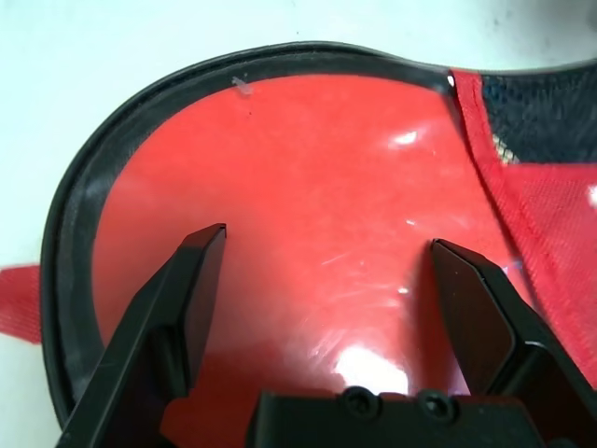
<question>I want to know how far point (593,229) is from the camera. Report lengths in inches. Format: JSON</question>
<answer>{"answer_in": 5.2}</answer>
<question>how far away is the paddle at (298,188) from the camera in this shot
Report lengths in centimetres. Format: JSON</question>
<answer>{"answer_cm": 14.0}</answer>
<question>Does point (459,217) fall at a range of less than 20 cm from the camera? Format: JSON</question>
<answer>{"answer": true}</answer>
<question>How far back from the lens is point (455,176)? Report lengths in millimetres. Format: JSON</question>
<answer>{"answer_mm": 142}</answer>
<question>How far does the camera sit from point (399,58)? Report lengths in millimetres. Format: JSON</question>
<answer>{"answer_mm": 169}</answer>
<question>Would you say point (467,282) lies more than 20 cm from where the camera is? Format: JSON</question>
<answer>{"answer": false}</answer>
